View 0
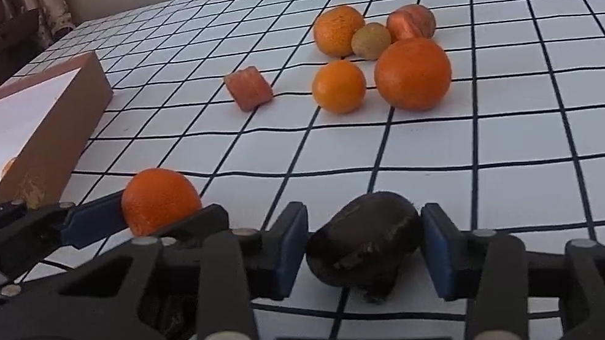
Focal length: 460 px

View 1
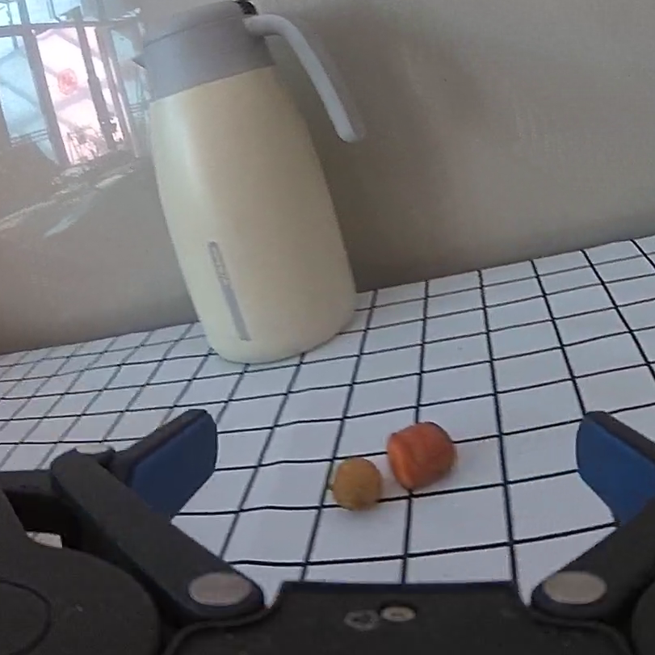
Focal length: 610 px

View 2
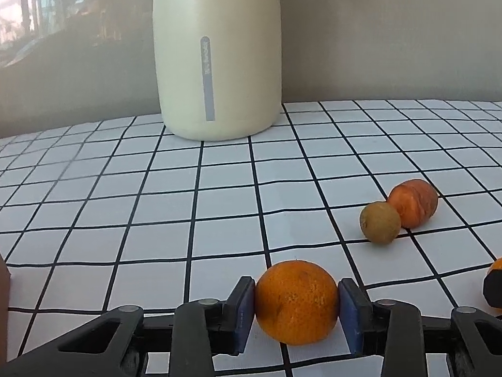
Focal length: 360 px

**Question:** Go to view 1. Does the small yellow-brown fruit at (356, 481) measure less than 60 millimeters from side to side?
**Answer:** yes

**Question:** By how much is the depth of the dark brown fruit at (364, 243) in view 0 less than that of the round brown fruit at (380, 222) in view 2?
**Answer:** 86 millimeters

